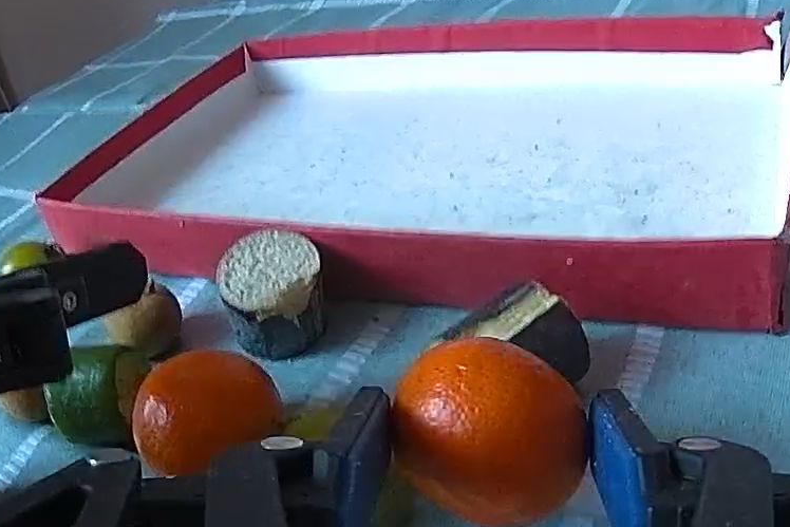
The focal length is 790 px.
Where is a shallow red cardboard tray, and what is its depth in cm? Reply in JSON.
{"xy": [688, 282], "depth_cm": 22.4}
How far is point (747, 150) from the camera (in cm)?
32.0
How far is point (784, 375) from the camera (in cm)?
21.2
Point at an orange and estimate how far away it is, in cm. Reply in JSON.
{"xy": [488, 430], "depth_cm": 12.5}
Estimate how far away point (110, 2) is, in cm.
103.7
